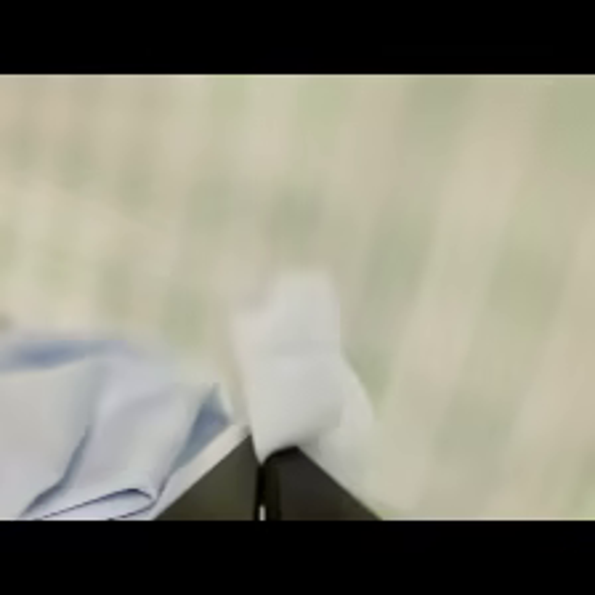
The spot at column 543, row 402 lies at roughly 33.1 cm from the camera.
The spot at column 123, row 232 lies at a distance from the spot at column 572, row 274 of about 29.0 cm.
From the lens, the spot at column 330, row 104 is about 37.8 cm away.
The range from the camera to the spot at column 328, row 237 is 39.0 cm.
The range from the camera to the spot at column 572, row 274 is 31.6 cm.
